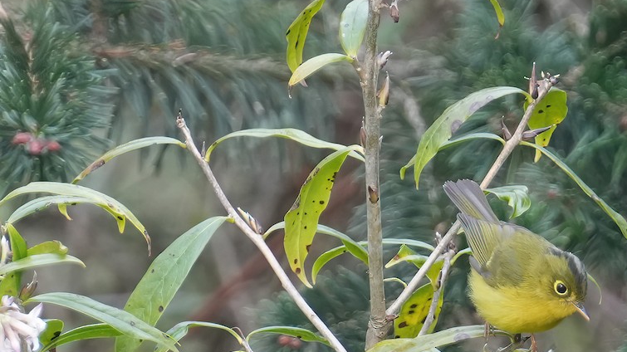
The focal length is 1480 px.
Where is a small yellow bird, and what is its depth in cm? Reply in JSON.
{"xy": [516, 270], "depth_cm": 83.7}
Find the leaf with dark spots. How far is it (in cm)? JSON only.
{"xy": [310, 212], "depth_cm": 70.0}
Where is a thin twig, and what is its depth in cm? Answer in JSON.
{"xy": [264, 251], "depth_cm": 67.2}
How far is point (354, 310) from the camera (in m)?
0.915
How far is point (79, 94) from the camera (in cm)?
84.8
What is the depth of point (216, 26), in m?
0.949
